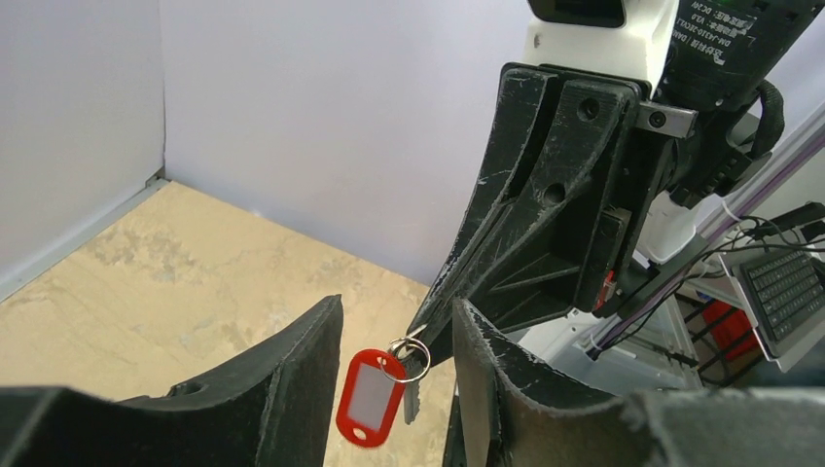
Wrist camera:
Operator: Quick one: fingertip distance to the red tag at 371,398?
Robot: Measured from the fingertips, the red tag at 371,398 is 1.5 inches away.
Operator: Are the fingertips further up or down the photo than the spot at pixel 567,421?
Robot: The fingertips are further up in the photo.
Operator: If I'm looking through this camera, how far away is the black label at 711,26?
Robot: The distance between the lens and the black label at 711,26 is 7.4 inches.
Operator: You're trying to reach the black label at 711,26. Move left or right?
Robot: Relative to the gripper, the black label at 711,26 is on the right.
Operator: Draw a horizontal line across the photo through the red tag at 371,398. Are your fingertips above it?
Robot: Yes.
